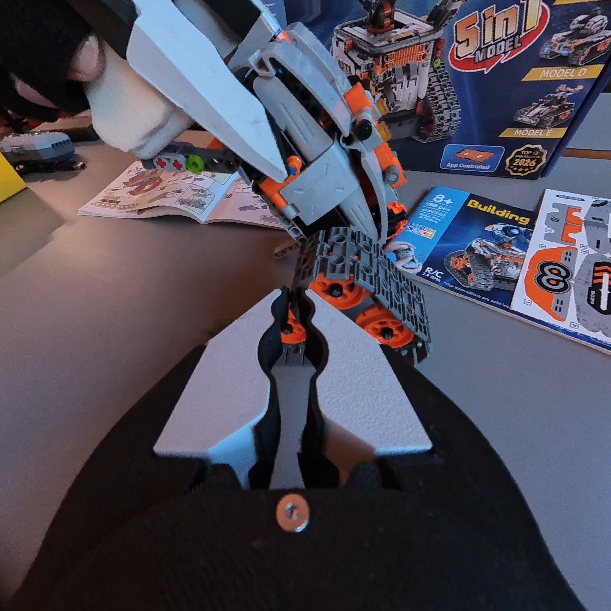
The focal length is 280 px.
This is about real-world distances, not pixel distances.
How far is the point at 462,260 away from the point at 11,399? About 0.363 metres apart.
How far away does the point at 462,260 sit from the point where this was shot? That's 0.237 metres.
Depth reading at the point at 11,399? 0.202 metres.
Could you figure out which of the point at 421,85 and the point at 204,414 is farther away? The farther one is the point at 421,85.
depth check: the point at 75,153 vs the point at 248,323, which is farther It's the point at 75,153.
